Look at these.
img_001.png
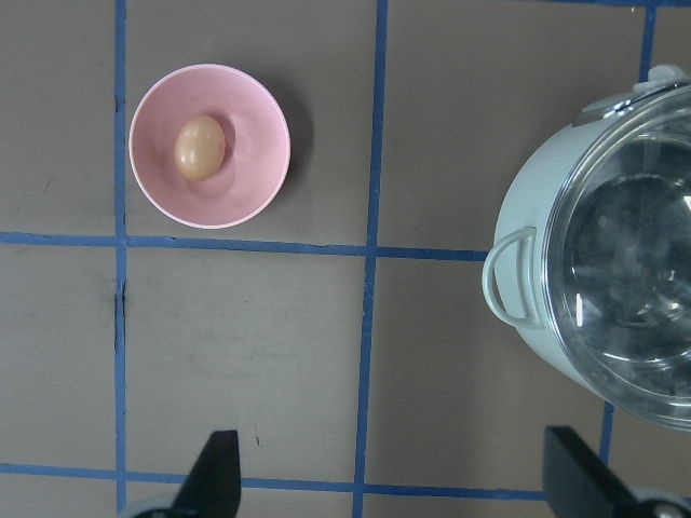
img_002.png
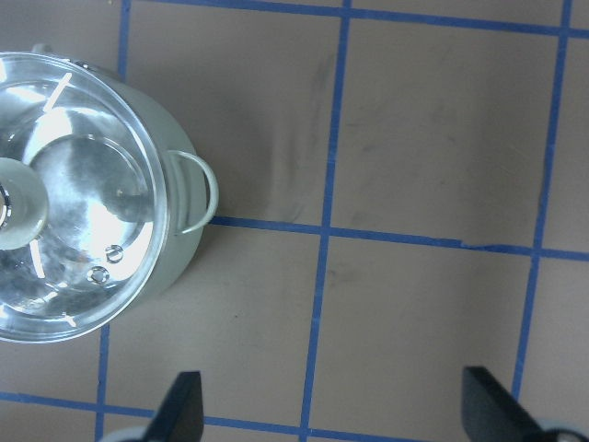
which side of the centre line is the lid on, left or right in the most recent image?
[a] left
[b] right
a
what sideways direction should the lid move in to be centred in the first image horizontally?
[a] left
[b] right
a
